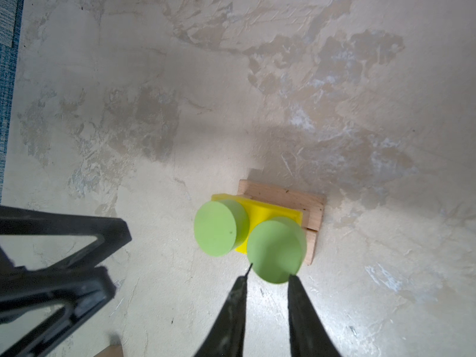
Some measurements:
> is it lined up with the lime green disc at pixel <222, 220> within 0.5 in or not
No.
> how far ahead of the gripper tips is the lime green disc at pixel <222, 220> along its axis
Roughly 1.2 in.
